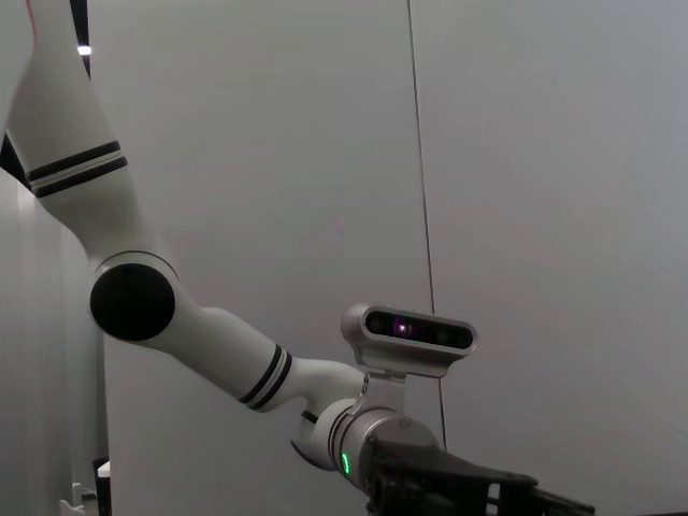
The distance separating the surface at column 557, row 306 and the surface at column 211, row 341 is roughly 497 mm.
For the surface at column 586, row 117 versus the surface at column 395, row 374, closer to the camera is the surface at column 395, row 374.
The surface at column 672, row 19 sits 875 mm from the camera.
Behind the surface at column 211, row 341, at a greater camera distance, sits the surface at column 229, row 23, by 277 mm.
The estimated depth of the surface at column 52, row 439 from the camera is 1398 mm.
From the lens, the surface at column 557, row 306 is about 831 mm away.
